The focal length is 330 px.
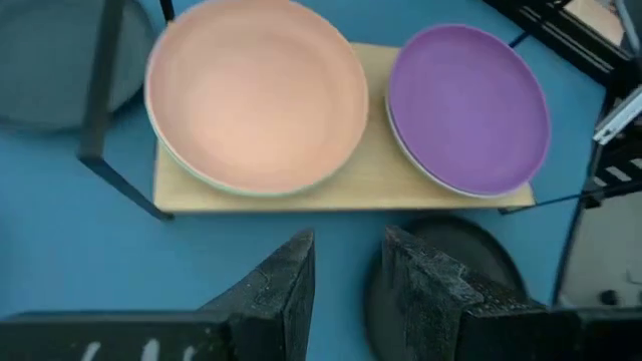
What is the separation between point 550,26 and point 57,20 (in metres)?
0.688

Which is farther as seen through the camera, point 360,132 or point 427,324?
point 360,132

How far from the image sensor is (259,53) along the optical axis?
0.324 meters

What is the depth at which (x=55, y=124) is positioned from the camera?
0.305 metres

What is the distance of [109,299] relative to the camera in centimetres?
29.1

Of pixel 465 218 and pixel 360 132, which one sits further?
pixel 465 218

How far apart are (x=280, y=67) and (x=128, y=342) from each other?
32.3 cm

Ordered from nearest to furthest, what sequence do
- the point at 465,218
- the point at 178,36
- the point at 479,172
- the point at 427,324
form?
the point at 427,324 → the point at 178,36 → the point at 479,172 → the point at 465,218

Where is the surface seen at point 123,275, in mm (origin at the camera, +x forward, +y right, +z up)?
(299, -186, -86)

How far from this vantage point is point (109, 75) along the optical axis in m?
0.167

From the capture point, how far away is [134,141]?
334 mm

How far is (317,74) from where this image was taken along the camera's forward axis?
32.7cm

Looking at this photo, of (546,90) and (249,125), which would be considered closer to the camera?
(249,125)

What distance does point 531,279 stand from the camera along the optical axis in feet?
1.324

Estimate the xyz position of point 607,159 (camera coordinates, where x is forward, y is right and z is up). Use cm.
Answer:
(62.6, 55.4, 4.6)

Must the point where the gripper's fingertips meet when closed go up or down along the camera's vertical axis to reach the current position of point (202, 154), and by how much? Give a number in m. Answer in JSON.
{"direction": "up", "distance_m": 0.044}

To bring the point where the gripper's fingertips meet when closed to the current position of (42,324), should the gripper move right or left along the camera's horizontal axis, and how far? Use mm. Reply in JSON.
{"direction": "left", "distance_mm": 40}

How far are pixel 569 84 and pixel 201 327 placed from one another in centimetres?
65.9

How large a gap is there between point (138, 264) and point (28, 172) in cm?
13.5

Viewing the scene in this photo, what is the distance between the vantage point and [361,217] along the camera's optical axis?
372 millimetres

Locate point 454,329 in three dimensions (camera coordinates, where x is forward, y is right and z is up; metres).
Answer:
(0.060, 0.025, -0.027)

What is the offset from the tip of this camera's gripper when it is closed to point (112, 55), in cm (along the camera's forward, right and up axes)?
(6.1, -12.2, 8.7)

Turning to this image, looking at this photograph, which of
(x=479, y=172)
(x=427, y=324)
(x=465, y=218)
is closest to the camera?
(x=427, y=324)

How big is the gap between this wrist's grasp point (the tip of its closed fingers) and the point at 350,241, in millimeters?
256

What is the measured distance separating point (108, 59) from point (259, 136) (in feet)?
0.512

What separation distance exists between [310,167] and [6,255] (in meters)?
0.277

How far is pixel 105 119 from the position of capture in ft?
0.532
